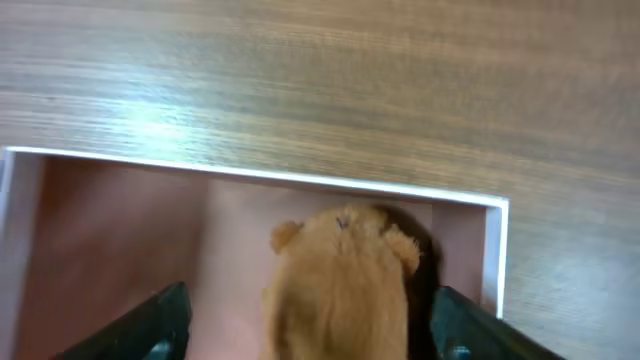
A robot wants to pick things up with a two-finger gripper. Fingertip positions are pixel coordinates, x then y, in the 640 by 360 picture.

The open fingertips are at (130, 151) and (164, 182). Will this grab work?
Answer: No

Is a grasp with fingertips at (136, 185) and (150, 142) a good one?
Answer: Yes

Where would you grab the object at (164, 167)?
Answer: [[130, 183], [136, 143]]

